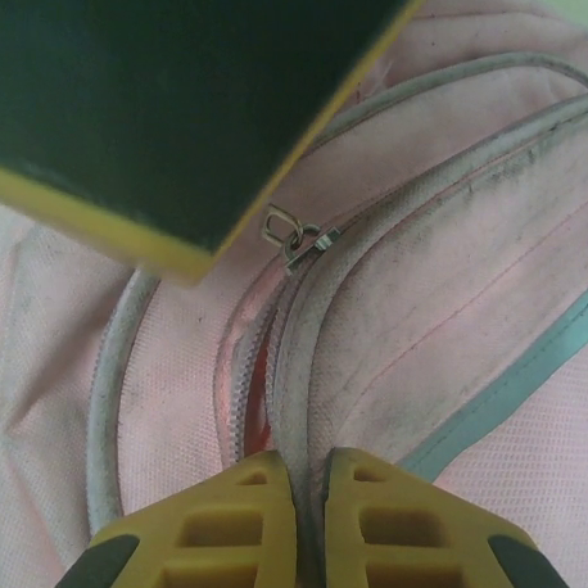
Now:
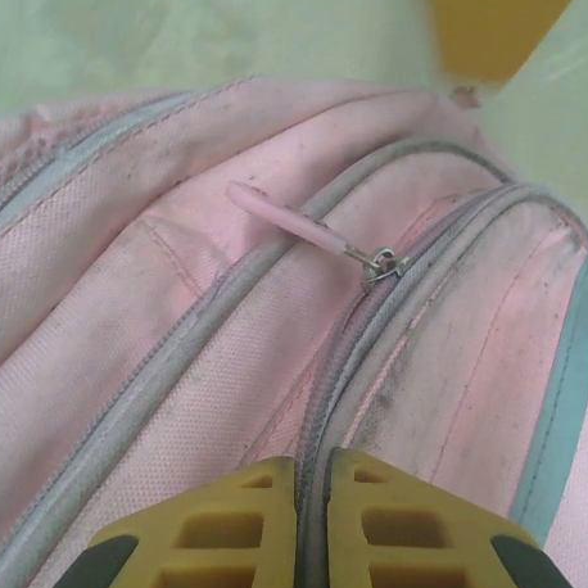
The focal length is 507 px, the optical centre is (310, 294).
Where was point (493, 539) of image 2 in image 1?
on the gripper
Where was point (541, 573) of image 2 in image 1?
on the gripper
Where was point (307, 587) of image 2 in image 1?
on the gripper
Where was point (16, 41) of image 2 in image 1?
out of view
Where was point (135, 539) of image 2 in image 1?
on the gripper
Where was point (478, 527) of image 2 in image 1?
on the gripper
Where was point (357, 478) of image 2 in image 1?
on the gripper
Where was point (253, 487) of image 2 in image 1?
on the gripper
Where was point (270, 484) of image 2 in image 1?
on the gripper
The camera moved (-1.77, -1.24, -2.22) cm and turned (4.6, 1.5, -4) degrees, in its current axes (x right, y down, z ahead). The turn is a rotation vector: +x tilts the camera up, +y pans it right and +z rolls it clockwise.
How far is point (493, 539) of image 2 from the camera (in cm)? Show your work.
Match in image 1: it moves with the camera, so can't triangulate
Depth by eye ≈ 6.2 cm
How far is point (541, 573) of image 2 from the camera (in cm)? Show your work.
Match in image 1: it moves with the camera, so can't triangulate
Depth by eye ≈ 5.6 cm
